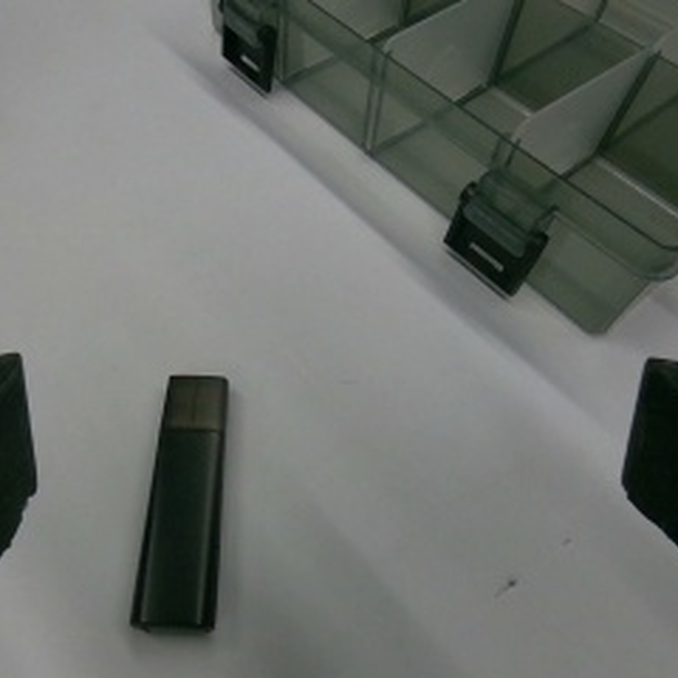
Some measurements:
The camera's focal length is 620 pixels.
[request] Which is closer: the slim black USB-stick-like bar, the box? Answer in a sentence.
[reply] The slim black USB-stick-like bar and the box differ in depth, and the closer of them is the slim black USB-stick-like bar.
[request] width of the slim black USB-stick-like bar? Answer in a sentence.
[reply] Measured across, the slim black USB-stick-like bar comes to 0.6 inches.
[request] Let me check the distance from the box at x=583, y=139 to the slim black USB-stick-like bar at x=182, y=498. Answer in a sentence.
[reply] The Euclidean distance from the box to the slim black USB-stick-like bar measures 6.4 inches.
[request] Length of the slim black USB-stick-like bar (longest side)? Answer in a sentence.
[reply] In real life, the slim black USB-stick-like bar is about 2.3 inches long.
